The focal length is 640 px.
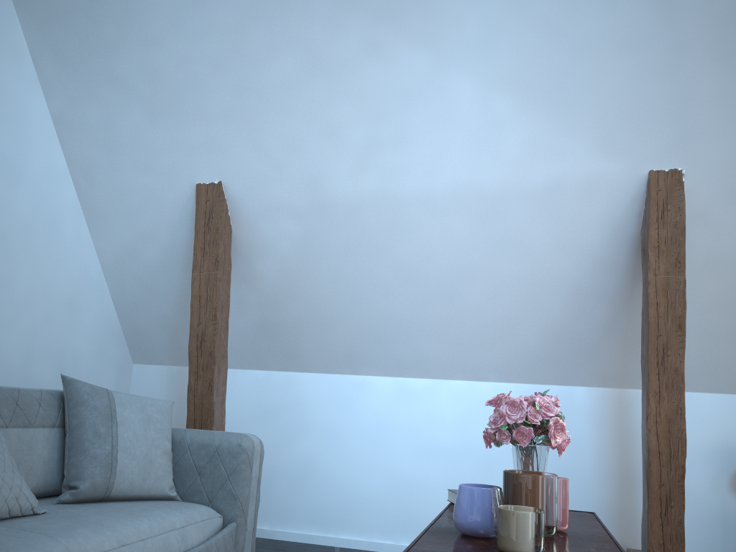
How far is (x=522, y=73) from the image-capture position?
108 inches

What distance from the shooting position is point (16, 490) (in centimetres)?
201

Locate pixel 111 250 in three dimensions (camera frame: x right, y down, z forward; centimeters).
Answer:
(-149, -15, 371)

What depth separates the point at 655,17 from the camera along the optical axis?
8.36ft

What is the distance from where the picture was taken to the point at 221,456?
2752 millimetres

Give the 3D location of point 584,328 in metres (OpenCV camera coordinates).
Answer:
(1.11, 0.27, 3.27)

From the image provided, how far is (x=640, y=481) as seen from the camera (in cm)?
327

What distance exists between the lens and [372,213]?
3.23m

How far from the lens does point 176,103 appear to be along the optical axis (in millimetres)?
3182

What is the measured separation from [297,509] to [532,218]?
82.5 inches

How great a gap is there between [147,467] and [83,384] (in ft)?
1.40

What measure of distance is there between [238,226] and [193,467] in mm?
1291

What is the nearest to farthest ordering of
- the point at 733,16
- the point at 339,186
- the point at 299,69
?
the point at 733,16, the point at 299,69, the point at 339,186

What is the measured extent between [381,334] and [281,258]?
70 cm

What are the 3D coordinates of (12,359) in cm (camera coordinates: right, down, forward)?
(-175, 41, 314)

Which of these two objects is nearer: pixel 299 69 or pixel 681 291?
pixel 681 291

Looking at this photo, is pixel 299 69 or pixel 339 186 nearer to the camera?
pixel 299 69

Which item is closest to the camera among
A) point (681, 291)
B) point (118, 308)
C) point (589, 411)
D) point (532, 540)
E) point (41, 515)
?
point (532, 540)

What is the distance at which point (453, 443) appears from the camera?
353cm

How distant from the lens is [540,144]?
2.88 m

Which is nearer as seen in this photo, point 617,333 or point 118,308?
point 617,333

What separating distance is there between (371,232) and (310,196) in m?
0.36

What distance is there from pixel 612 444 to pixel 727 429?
56cm
